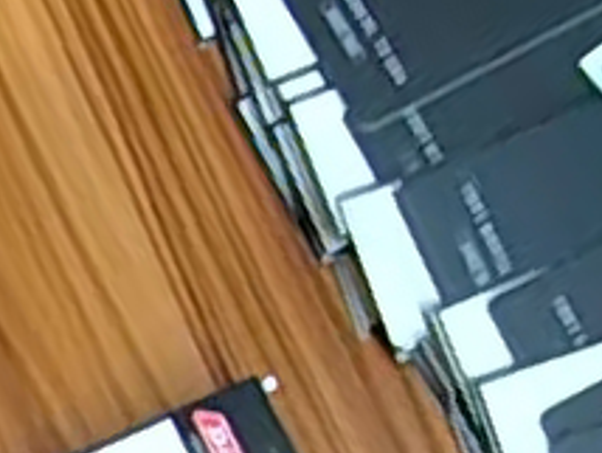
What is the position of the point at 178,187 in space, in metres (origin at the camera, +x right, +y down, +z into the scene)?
(-0.030, -0.010, 0.393)

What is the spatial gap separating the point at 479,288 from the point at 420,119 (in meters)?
0.044

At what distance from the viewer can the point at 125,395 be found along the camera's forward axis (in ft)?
1.222

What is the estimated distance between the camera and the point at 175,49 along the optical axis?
1.339ft

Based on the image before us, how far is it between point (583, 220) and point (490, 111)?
0.034m

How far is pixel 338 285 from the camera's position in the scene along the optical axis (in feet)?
1.260

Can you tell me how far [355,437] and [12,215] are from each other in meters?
0.099

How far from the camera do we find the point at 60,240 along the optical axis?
383 millimetres

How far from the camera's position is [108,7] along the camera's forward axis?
16.20 inches

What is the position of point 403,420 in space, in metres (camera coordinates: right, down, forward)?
(0.024, 0.046, 0.376)

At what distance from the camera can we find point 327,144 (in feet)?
1.253

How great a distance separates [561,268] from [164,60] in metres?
0.113

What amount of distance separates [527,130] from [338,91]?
4.5 centimetres

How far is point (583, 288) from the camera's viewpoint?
1.213 feet

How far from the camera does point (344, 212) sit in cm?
37.8

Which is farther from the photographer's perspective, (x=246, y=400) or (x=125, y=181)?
(x=125, y=181)

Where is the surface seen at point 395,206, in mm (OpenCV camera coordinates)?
(22, -4, 376)

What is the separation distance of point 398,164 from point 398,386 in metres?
0.052

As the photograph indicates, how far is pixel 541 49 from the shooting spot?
0.390 metres
